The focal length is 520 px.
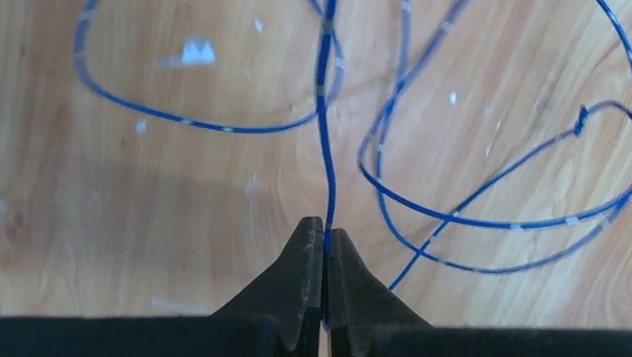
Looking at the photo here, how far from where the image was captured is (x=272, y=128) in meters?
0.169

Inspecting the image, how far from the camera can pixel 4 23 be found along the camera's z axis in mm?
142

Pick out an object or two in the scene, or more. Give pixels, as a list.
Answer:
- thin blue cable (329, 67)

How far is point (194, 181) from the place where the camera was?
17.3 centimetres

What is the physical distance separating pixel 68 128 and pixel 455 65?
0.124 m

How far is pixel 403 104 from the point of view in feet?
0.572

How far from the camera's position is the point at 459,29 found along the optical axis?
6.54 inches

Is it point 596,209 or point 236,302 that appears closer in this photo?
point 236,302

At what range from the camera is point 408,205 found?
0.192 m

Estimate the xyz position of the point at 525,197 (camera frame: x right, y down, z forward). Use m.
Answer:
(0.082, 0.007, 0.200)

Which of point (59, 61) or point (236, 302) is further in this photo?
point (59, 61)

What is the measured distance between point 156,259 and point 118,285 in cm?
1.7

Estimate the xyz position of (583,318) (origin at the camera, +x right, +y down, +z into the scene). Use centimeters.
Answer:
(12.3, 6.4, 23.5)

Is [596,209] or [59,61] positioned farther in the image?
[596,209]

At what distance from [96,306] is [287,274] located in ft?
0.378

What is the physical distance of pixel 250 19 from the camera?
154mm

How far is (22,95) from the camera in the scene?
0.496ft

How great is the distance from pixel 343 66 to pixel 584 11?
0.085m
